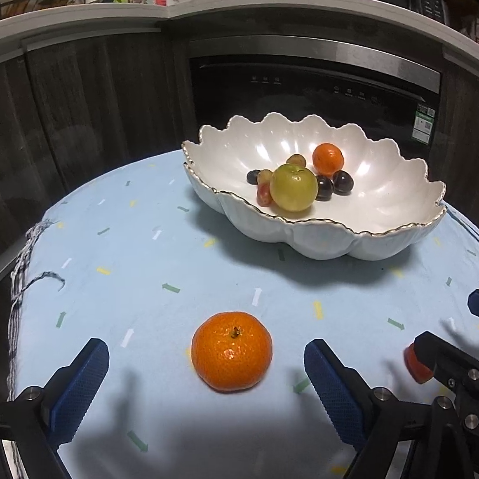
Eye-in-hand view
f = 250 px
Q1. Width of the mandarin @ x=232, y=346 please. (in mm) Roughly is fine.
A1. 44 millimetres

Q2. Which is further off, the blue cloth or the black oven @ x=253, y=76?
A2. The black oven

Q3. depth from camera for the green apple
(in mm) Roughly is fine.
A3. 209 millimetres

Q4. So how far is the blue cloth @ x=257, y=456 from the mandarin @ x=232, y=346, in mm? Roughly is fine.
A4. 66 millimetres

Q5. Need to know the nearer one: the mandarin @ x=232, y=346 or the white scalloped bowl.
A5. The mandarin

